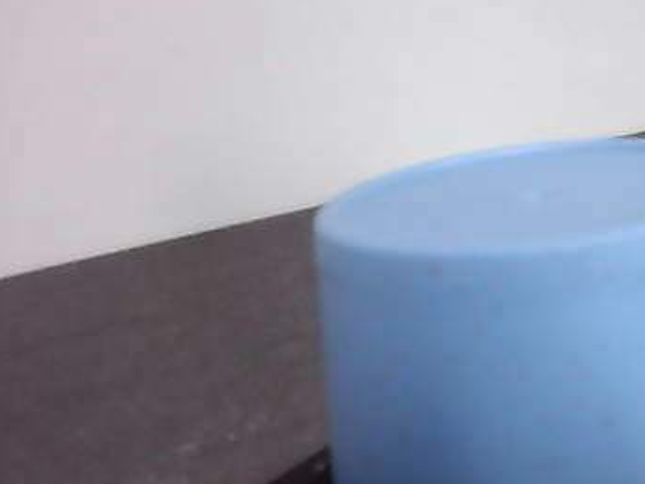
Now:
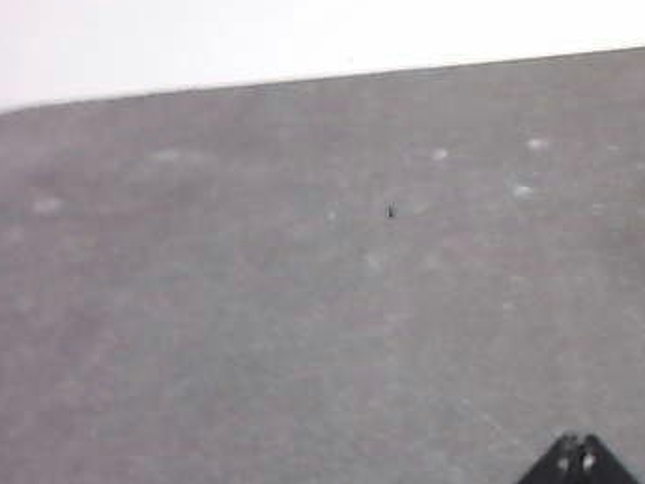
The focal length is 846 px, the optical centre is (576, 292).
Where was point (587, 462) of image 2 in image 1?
on the gripper
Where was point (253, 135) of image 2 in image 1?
out of view
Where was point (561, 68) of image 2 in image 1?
[51, 324]
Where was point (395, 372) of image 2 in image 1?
out of view
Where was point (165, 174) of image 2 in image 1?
out of view
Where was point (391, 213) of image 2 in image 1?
out of view
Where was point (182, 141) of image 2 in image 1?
out of view
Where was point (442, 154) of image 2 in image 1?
out of view
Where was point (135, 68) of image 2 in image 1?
out of view
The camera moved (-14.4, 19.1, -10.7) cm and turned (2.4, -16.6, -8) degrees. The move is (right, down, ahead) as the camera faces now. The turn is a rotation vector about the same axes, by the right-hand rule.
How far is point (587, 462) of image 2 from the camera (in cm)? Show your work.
In image 1: it moves with the camera, so can't triangulate
Estimated depth ≈ 11.8 cm
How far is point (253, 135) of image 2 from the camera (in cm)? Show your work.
In image 1: out of view, so can't triangulate
Estimated depth ≈ 59.4 cm
